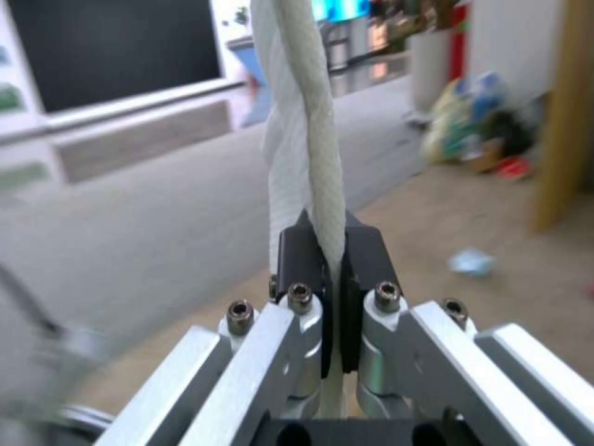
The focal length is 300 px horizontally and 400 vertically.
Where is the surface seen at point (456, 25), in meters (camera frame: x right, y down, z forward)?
(0.915, -0.842, 1.689)

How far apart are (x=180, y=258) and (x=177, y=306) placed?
0.27m

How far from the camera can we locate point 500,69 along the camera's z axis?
1412 millimetres

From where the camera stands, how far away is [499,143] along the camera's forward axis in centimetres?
134.3

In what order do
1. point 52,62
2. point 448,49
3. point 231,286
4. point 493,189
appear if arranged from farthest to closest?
point 52,62 → point 448,49 → point 493,189 → point 231,286

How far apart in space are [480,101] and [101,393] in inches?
65.44

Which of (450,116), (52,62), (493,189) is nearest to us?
(493,189)

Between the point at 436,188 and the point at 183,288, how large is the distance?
3.598ft

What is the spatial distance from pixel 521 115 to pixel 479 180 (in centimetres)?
31.7

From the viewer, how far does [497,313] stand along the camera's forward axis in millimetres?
727

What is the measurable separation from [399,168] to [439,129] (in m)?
0.24

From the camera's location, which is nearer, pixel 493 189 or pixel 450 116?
pixel 493 189

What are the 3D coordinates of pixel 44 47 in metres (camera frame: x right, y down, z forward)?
(-2.828, -1.465, 3.332)

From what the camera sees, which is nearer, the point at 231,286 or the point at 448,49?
the point at 231,286

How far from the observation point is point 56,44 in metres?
3.38

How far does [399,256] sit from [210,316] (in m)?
0.61

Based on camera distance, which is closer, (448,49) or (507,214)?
(507,214)

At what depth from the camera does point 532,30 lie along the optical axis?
1.28 meters

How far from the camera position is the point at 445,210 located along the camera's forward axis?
1.16 metres

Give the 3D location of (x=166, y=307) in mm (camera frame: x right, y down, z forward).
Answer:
(-421, 208, 962)

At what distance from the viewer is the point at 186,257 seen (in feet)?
3.91

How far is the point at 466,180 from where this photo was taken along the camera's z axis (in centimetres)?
134.6

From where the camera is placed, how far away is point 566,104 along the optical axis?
845 millimetres
